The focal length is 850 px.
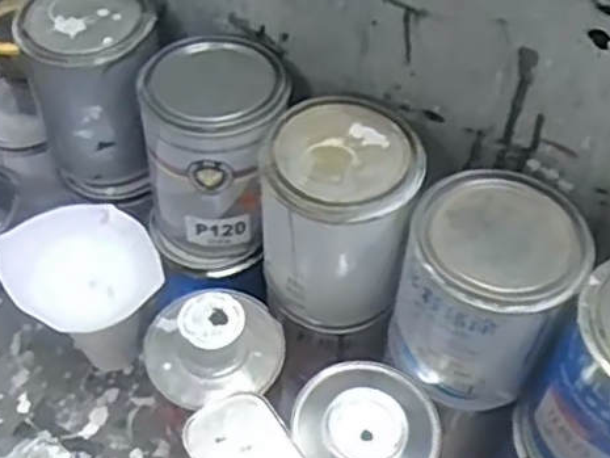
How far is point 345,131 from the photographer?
0.583 metres

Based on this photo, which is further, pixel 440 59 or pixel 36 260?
pixel 36 260

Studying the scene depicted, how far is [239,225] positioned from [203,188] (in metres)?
0.049

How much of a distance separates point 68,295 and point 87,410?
0.107 meters

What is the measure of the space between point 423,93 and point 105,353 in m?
0.377

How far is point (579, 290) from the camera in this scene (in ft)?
1.668

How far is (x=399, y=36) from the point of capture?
1.864 ft

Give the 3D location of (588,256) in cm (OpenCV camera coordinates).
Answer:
(17.0, 1.7, 52.6)

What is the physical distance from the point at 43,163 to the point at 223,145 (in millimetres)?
254

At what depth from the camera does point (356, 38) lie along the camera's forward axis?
1.944 ft

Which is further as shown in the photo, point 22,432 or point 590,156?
point 22,432

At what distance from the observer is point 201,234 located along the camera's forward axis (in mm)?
653

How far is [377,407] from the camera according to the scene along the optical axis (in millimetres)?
576

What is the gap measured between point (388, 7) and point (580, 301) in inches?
8.61

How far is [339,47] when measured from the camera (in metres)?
0.603

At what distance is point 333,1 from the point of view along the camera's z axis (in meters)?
0.580

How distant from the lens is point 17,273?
684 mm

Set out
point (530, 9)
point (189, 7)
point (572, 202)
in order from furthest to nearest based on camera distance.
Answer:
point (189, 7) → point (572, 202) → point (530, 9)

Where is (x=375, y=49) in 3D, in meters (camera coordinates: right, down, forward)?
(0.048, -0.123, 0.589)

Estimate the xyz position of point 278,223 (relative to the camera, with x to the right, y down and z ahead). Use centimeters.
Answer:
(-1.8, -0.4, 59.2)

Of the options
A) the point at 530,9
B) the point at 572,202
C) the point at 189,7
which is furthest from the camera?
the point at 189,7

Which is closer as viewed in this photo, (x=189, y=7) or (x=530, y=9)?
(x=530, y=9)

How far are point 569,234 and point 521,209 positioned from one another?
0.034m
